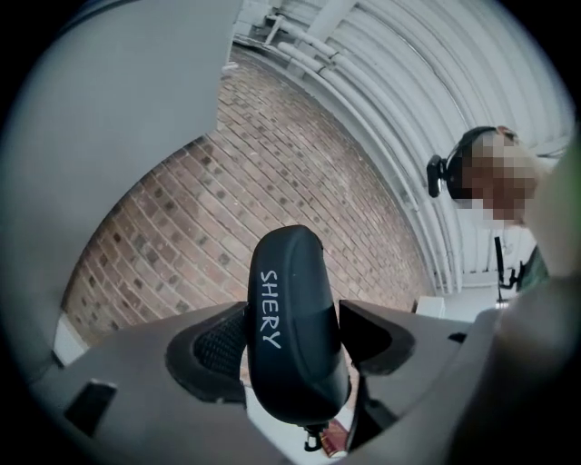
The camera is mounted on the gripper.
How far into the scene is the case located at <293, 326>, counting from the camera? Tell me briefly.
The case located at <293, 326> sits 2.9 inches from the camera.

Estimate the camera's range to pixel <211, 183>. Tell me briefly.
Pixel <211, 183> lies at roughly 19.3 inches from the camera.

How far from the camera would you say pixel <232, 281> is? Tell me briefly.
Relative to the camera, pixel <232, 281> sits at a depth of 18.6 inches.

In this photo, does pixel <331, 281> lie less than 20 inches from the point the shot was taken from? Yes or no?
no

